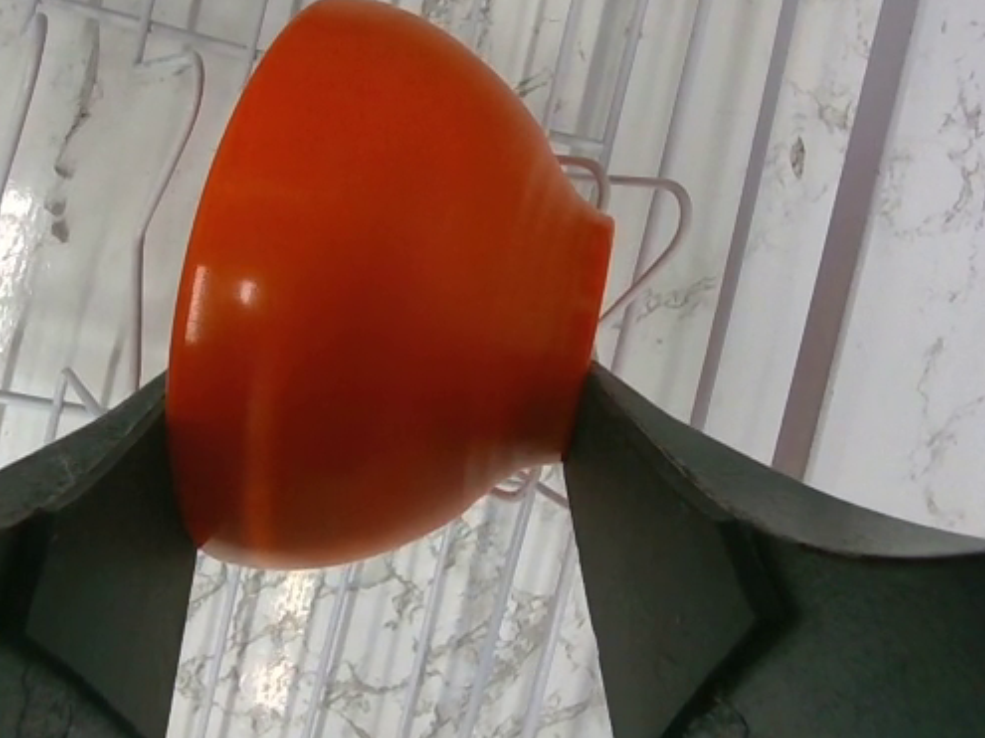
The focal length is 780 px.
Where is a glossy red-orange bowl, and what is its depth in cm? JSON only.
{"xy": [396, 263], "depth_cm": 10.8}
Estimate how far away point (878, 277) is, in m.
0.281
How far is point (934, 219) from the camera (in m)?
0.284
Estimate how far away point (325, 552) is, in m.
0.118
